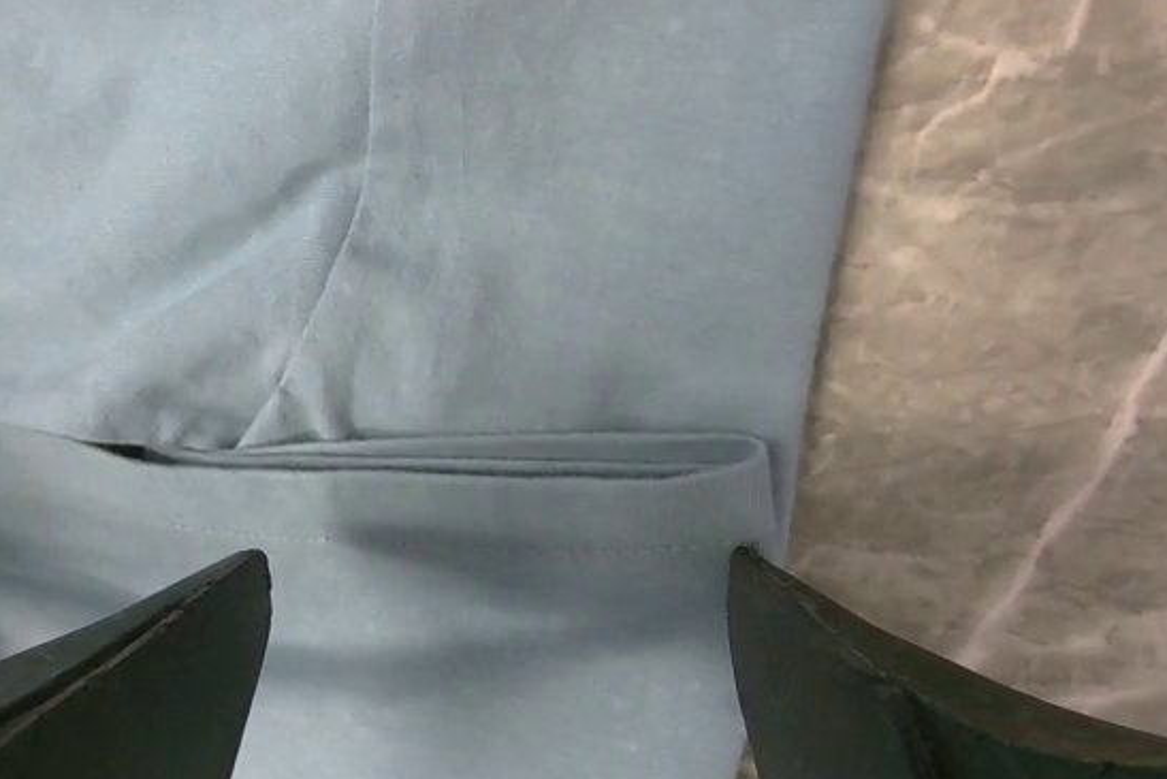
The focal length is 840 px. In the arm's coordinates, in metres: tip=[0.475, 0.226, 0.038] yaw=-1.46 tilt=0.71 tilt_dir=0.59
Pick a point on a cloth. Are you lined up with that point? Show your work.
Cloth: at (434, 259)
Spot straight below the gripper: (517, 554)
Offset right in the image ≈ -0.016 m
Offset up in the image ≈ 0.054 m
Image right, in the arm's axes = (cos(yaw), sin(yaw)) = (cos(-1.46), sin(-1.46)) = (0.111, -0.994)
Image up, in the arm's axes = (-sin(yaw), cos(yaw)) = (0.994, 0.111)
Move = offset right × image right + offset up × image up = -0.016 × (0.111, -0.994) + 0.054 × (0.994, 0.111) = (0.052, 0.022) m
Target = tip + move = (0.475, 0.226) + (0.052, 0.022) = (0.527, 0.248) m
Length of the move = √(0.052² + 0.022²) = 0.056 m
Lined up (within 0.02 m)? 0.056 ≥ 0.02, so no
